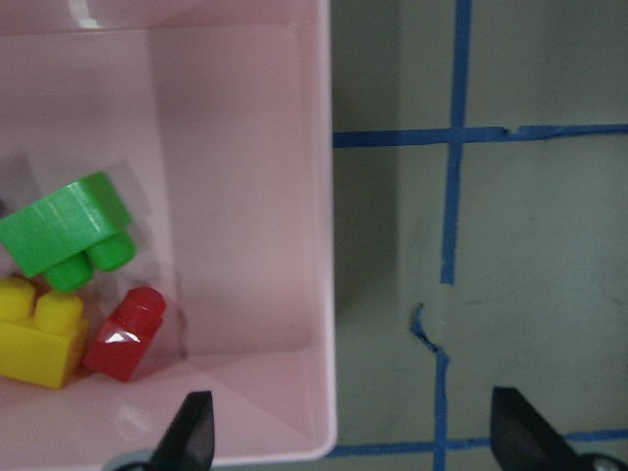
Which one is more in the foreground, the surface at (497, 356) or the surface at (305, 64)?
surface at (305, 64)
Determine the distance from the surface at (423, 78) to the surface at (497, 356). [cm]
20.9
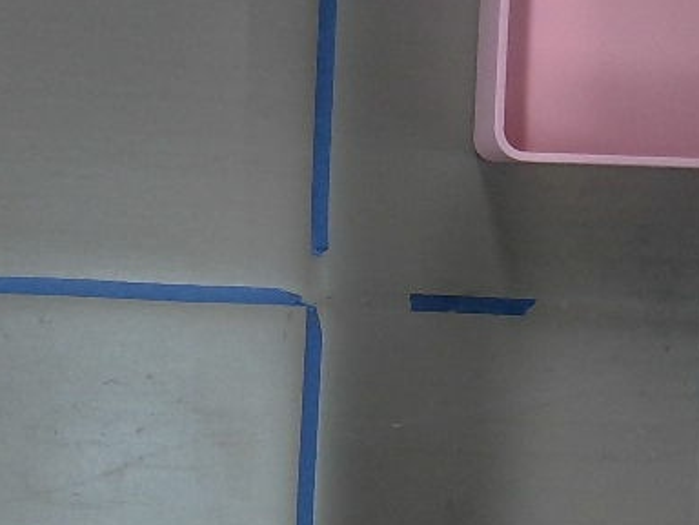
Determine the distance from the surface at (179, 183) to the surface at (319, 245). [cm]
8.9
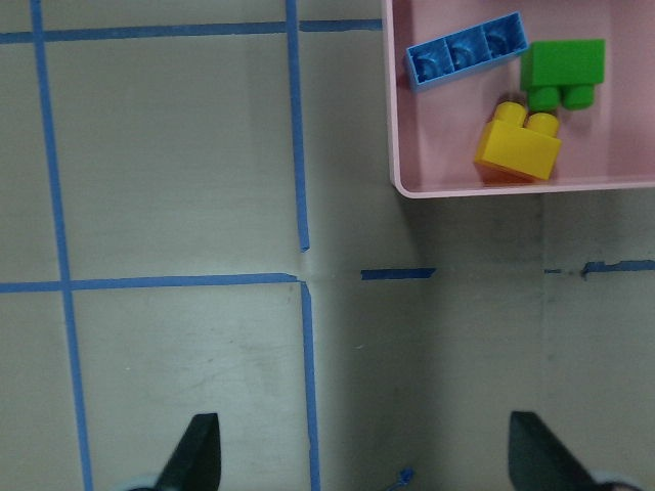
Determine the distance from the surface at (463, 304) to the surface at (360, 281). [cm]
10.5
